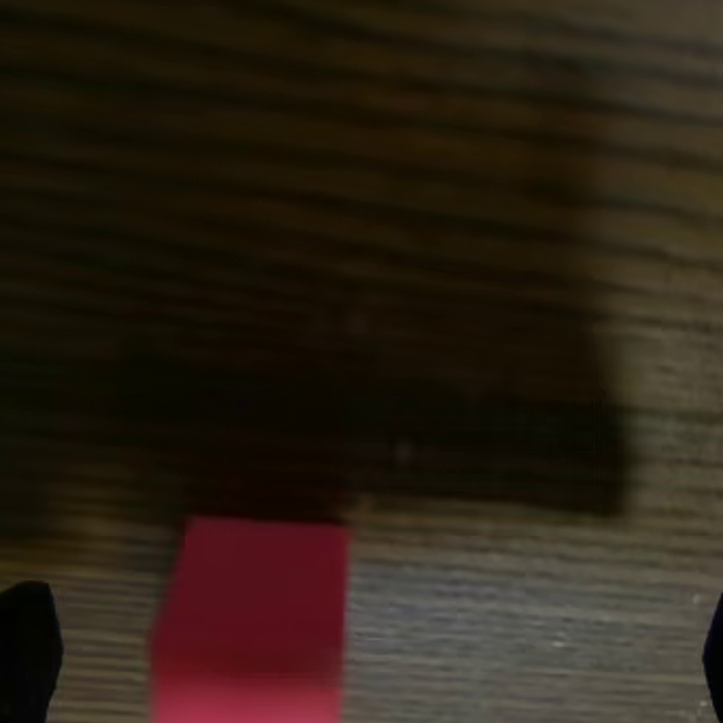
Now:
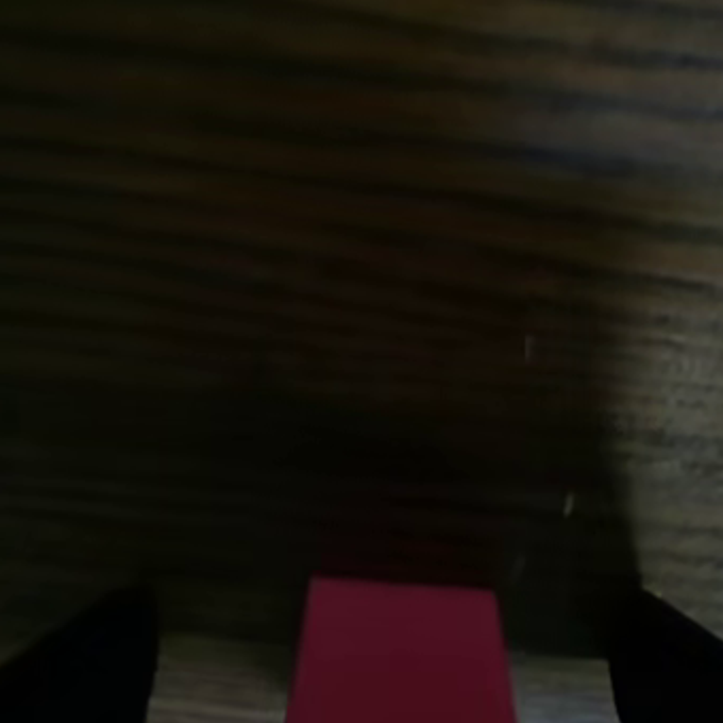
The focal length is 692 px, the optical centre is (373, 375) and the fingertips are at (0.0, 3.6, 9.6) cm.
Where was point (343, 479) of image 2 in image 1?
[215, 429]
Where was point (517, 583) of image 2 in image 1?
[369, 515]
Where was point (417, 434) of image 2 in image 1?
[275, 392]
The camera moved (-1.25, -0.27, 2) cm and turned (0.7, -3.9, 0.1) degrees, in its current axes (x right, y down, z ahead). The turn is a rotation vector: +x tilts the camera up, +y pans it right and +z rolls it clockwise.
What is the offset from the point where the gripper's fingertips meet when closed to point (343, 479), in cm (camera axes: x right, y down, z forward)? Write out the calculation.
In image 1: (215, 429)
Lens distortion: small
Without the rotation = (215, 429) rotated by (-0.7, 3.9, -0.1) degrees = (264, 437)
Disparity in x = 264 - 343 = -79 px
Pixels from centre = 264 - 373 = -109 px
Depth = (focal length × move right - pixels from centre × move ahead) / disparity = (692 × (-1.25) - (-109) × 2) / (-79) = (-865 - (-218)) / (-79) = -647 / (-79) = 8.2 cm
Right of the camera = (x - centre x) × depth / focal length = (343 - 373) × 8.2 / 692 = -0.4 cm
Down from the camera = (y - centre y) × depth / focal length = (479 - 375) × 8.2 / 692 = 1.2 cm
From the fingertips = (right, down, depth) - fingertips = (-0.4, 1.2, 8.2) - (0.0, 3.6, 9.6) = (-0.4, -2.4, -1.4) cm
Is that point where the fingertips would close? no
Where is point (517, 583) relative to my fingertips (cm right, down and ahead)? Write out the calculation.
In image 1: (369, 515)
Lens distortion: small
Without the rotation = (369, 515) rotated by (-0.7, 3.9, -0.1) degrees = (416, 524)
Disparity in x = 416 - 517 = -101 px
Pixels from centre = 416 - 373 = 43 px
Depth = (focal length × move right - pixels from centre × move ahead) / disparity = (692 × (-1.25) - 43 × 2) / (-101) = (-865 - 86) / (-101) = -951 / (-101) = 9.4 cm
Right of the camera = (x - centre x) × depth / focal length = (517 - 373) × 9.4 / 692 = 2.0 cm
Down from the camera = (y - centre y) × depth / focal length = (583 - 375) × 9.4 / 692 = 2.8 cm
From the fingertips = (right, down, depth) - fingertips = (2.0, 2.8, 9.4) - (0.0, 3.6, 9.6) = (2.0, -0.8, -0.2) cm
Is that point where the fingertips would close? yes
